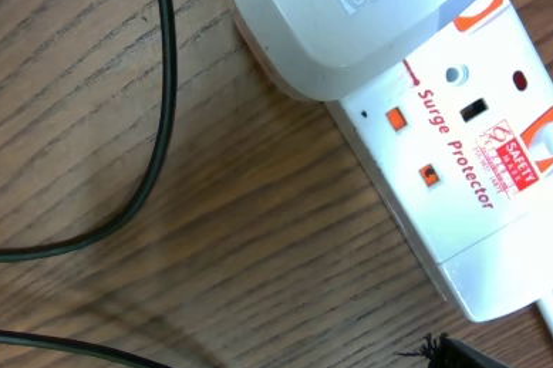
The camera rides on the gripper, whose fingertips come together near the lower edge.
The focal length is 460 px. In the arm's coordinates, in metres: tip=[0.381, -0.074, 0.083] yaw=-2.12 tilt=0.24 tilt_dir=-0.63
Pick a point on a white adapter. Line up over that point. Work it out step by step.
White adapter: at (385, 39)
Going straight down, the gripper lands at: (205, 236)
Error right in the image ≈ 0.043 m
Error up in the image ≈ 0.068 m
Image right, in the arm's axes = (cos(yaw), sin(yaw)) = (cos(-2.12), sin(-2.12)) = (-0.522, -0.853)
Image up, in the arm's axes = (-sin(yaw), cos(yaw)) = (0.853, -0.522)
Move = error right * image right + error up * image up = 0.043 * (-0.522, -0.853) + 0.068 * (0.853, -0.522) = (0.036, -0.072) m
Target = tip + move = (0.381, -0.074) + (0.036, -0.072) = (0.417, -0.146) m
Distance to move = sqrt(0.036^2 + (-0.072)^2) = 0.080 m
Lined up already (within 0.02 m)? 0.080 >= 0.02, so no
